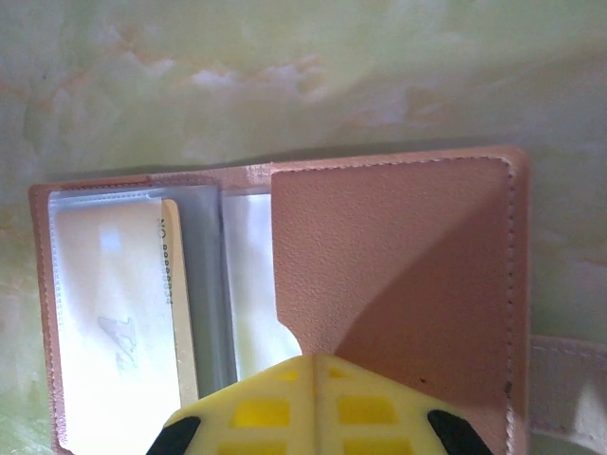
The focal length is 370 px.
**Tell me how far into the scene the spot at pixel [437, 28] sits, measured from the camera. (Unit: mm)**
The spot at pixel [437, 28] sits about 84 mm away.

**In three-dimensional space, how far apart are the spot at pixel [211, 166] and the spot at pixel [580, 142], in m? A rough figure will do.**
Looks like 0.09 m.

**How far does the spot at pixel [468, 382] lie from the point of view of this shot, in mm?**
About 83 mm from the camera.

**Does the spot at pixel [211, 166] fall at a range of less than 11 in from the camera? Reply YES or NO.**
YES

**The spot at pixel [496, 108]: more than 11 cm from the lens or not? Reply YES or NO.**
NO

